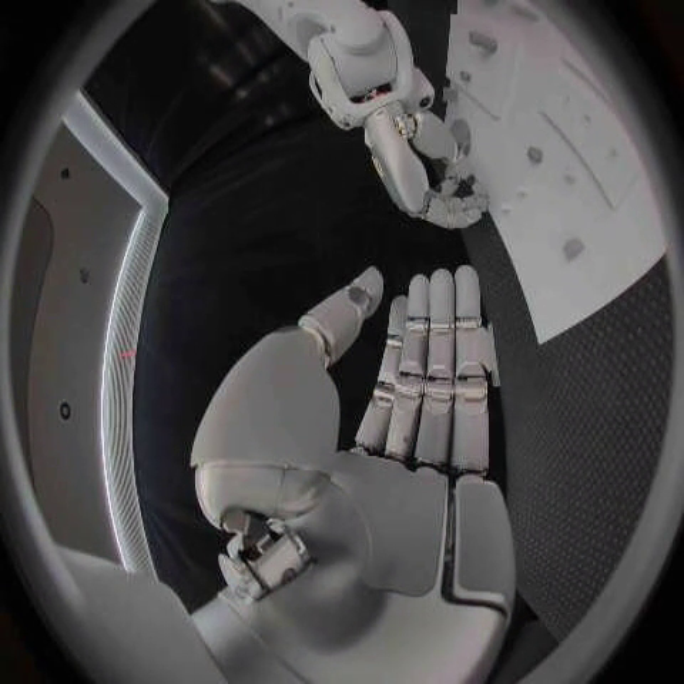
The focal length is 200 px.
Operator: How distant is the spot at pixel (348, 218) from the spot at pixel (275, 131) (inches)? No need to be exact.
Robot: 37
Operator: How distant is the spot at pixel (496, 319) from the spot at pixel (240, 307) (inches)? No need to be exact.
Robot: 34
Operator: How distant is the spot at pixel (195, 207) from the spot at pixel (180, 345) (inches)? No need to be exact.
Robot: 32
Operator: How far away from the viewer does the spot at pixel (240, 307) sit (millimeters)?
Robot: 760
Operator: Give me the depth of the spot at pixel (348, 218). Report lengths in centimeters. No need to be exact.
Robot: 75
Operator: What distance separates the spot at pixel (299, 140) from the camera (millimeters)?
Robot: 943
